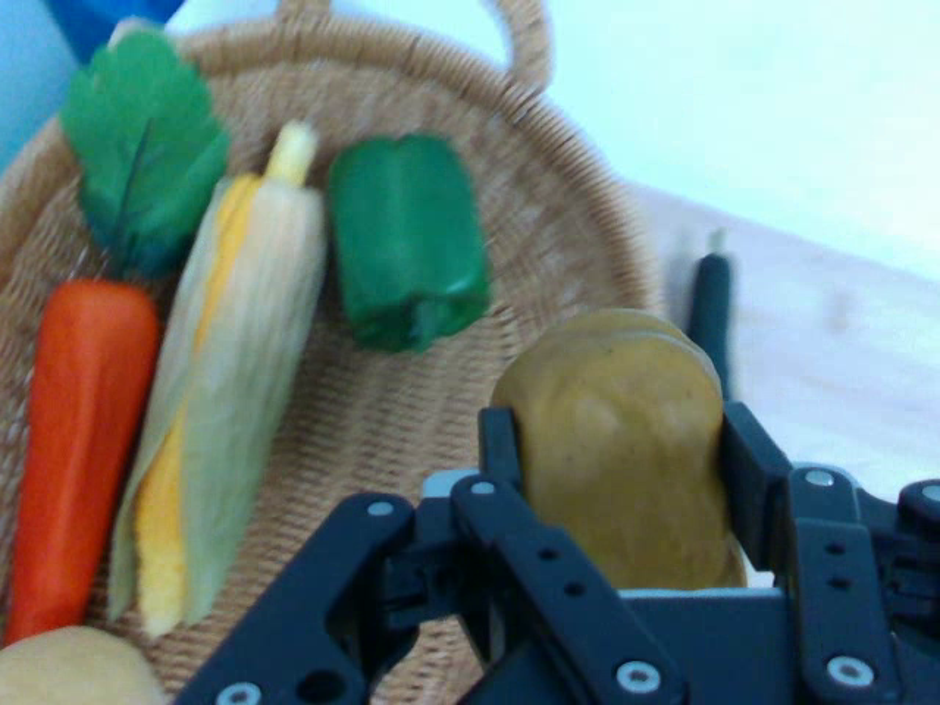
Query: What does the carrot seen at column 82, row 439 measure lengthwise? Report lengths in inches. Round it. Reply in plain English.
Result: It comes to about 5 in.
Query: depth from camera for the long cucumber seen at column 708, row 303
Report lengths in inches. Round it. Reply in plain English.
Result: The depth is 16 in.
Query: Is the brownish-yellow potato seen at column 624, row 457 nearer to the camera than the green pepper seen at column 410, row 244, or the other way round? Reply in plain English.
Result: The brownish-yellow potato is closest.
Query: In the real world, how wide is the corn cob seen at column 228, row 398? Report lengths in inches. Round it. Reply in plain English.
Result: About 2 in across.
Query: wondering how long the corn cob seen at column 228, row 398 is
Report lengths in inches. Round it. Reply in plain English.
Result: Maybe 9 in.
